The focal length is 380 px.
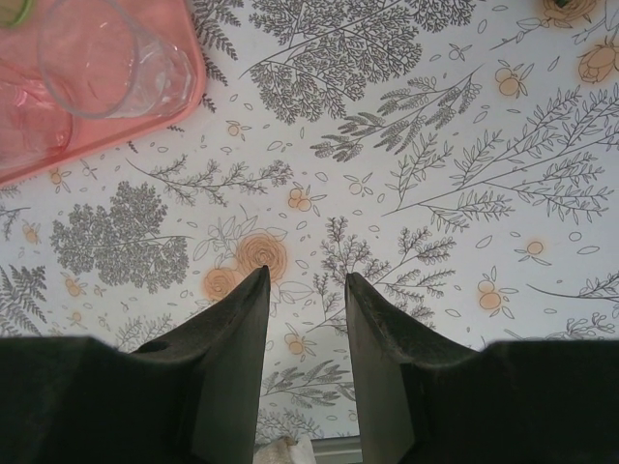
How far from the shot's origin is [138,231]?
29.9 centimetres

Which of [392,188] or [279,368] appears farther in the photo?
[279,368]

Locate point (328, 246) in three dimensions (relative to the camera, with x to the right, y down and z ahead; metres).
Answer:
(0.012, 0.011, 0.263)

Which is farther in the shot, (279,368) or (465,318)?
(279,368)

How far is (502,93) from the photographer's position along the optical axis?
0.220m

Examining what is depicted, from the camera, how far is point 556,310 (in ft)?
0.772

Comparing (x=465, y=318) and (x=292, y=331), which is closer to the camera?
(x=465, y=318)

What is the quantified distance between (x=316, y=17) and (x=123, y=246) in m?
0.224

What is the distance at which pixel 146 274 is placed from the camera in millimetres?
304

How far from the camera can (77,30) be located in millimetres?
275

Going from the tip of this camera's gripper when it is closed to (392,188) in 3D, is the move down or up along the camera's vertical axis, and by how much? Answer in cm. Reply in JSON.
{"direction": "up", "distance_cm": 4.7}

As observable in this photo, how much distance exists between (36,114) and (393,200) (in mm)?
283

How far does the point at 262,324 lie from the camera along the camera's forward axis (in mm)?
125

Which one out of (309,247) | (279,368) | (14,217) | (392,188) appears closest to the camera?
(392,188)

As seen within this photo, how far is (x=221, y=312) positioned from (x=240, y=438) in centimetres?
3.0

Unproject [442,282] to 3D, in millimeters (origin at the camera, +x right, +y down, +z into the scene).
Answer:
(86, 34, 249)

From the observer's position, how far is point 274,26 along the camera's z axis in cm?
24.4

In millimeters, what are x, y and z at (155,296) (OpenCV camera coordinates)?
(-126, 53, 306)

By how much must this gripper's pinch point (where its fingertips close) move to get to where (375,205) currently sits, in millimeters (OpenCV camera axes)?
(44, -36, 101)

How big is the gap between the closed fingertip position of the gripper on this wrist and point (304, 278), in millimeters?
124

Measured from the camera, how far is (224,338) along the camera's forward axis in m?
0.081

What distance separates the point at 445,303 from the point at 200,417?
219 millimetres

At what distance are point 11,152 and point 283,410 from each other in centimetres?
30.4

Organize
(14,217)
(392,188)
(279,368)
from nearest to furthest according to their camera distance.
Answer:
(392,188)
(279,368)
(14,217)

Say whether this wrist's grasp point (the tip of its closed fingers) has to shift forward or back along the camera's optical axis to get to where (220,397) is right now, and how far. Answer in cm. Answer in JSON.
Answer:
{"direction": "back", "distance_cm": 8.0}

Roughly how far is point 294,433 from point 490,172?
241 millimetres

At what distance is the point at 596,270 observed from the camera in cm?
22.6
